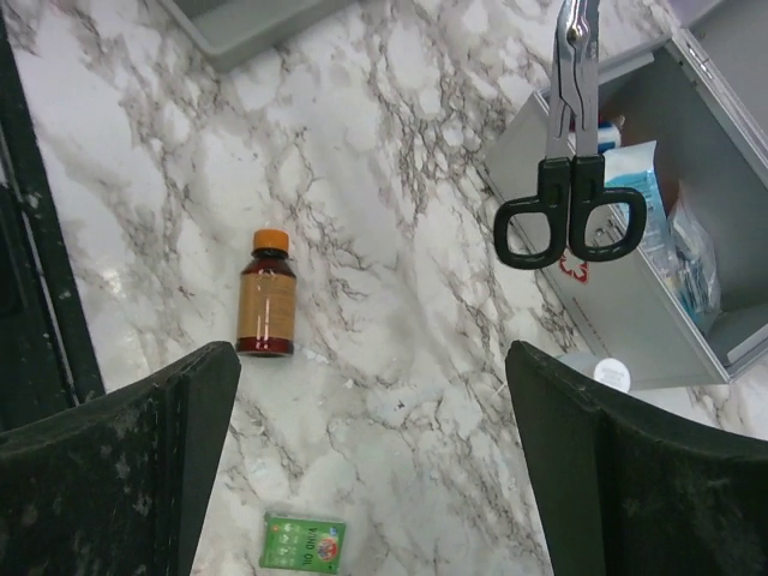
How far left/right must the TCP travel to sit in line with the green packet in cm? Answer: left 5.9
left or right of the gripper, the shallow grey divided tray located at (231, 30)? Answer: left
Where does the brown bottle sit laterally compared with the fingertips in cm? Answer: left 8.4
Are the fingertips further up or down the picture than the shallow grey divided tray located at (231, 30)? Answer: down
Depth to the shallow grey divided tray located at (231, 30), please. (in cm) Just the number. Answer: 45.3
